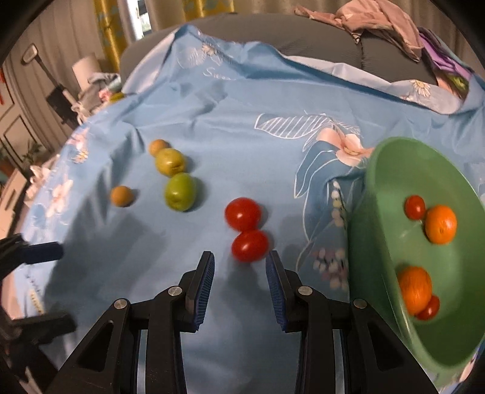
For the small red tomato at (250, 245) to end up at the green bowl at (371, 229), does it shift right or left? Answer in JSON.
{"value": "right"}
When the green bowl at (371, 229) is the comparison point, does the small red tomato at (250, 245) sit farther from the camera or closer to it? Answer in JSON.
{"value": "farther"}
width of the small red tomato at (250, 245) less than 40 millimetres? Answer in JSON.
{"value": true}
